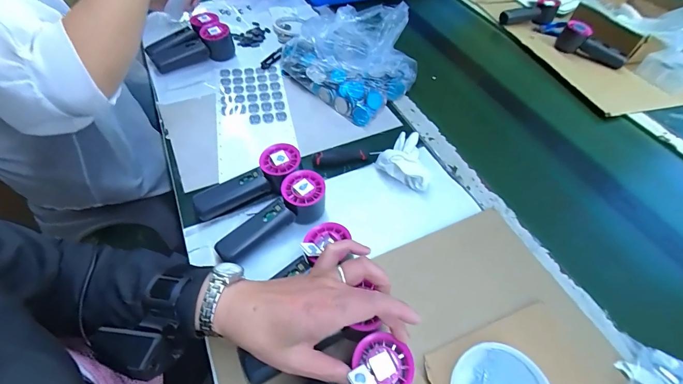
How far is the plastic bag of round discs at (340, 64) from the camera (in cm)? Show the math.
Opposite edges: (280, 64), (416, 64)
Real size ≈ 26.0 cm
Size in pixels = 416 - 280 = 136 px
Focal length ≈ 330 px
Depth = focal length · real size / size in pixels = 330 · 26.0 / 136 = 63.1 cm
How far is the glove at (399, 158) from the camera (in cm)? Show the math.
Opposite edges: (414, 131), (414, 190)
Real size ≈ 9.1 cm
Size in pixels = 190 - 131 = 59 px
Depth = focal length · real size / size in pixels = 330 · 9.1 / 59 = 50.9 cm
